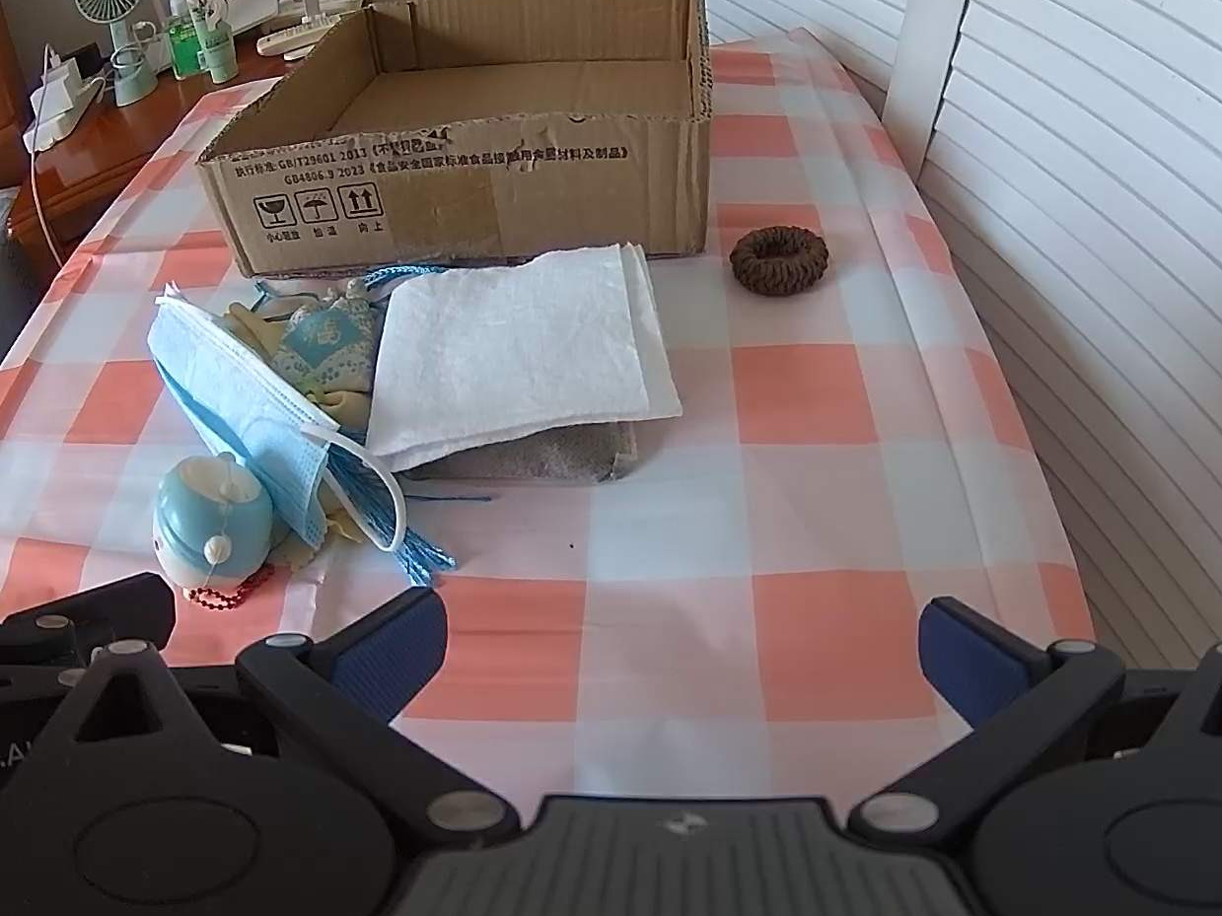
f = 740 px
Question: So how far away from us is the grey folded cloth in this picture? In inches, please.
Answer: 10.6 inches

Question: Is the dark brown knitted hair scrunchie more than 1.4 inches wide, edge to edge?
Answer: yes

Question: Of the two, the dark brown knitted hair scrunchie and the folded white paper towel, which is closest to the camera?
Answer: the folded white paper towel

